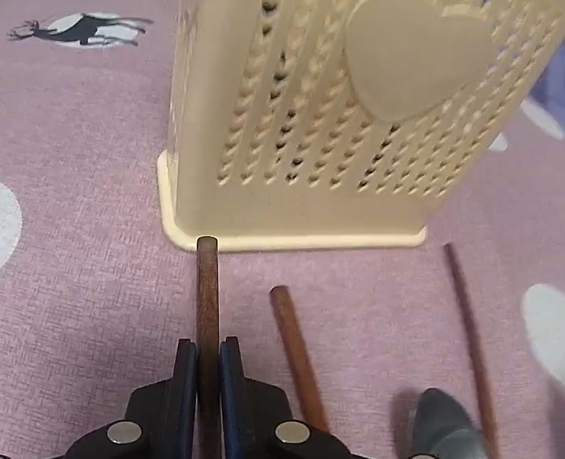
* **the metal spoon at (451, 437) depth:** 13.3 cm
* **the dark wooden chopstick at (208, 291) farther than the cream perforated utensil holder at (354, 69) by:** 2.5 cm
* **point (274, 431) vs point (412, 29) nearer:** Point (274, 431)
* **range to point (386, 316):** 18.1 cm
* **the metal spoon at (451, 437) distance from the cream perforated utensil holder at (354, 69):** 12.8 cm
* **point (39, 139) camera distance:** 19.0 cm
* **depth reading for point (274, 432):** 7.8 cm
